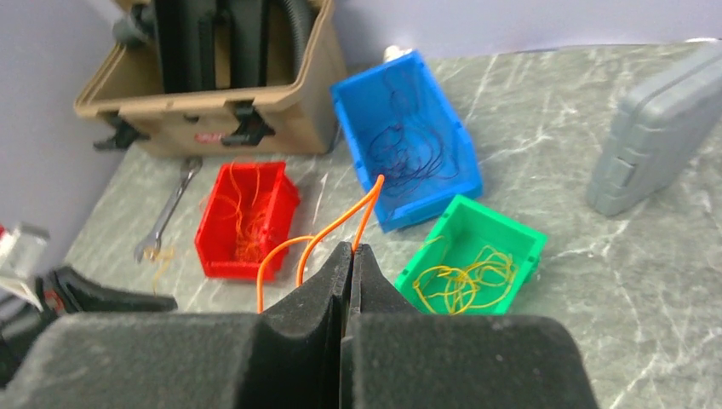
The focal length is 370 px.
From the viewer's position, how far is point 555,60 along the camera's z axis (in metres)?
0.644

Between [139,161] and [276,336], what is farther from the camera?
[139,161]

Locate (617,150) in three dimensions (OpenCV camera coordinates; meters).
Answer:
(0.270, -0.057, 0.395)

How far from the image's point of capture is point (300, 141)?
2.069ft

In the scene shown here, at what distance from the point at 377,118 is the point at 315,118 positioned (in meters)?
0.117

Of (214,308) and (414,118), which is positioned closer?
(214,308)

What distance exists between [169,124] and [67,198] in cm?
31.6

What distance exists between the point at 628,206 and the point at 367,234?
354 millimetres

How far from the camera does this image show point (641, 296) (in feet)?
1.436

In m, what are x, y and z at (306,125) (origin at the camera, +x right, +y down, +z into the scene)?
(-0.096, -0.122, 0.585)

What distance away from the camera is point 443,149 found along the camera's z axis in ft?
1.988

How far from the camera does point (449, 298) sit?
0.476 metres

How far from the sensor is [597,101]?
58.3cm

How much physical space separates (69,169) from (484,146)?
81.5 cm

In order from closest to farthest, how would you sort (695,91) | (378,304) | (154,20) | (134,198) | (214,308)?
(378,304) → (695,91) → (214,308) → (154,20) → (134,198)

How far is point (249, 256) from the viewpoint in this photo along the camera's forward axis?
600 mm

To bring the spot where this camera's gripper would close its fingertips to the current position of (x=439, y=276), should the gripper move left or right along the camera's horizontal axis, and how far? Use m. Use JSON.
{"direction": "right", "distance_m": 0.102}

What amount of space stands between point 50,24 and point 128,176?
1.045 ft

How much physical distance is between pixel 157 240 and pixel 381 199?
0.419m

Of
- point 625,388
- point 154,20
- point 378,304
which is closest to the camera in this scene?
point 378,304

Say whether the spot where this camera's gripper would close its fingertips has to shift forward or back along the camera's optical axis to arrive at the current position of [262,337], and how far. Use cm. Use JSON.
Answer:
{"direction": "back", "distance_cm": 11.3}

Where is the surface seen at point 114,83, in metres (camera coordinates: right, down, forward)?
(-0.478, -0.224, 0.690)

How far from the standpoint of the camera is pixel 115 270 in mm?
663

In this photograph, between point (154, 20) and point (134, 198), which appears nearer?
point (154, 20)

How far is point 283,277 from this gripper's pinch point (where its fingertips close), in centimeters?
44.9

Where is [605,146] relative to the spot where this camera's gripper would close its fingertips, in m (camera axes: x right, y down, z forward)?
(0.272, -0.082, 0.261)

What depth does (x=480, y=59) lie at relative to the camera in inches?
27.20
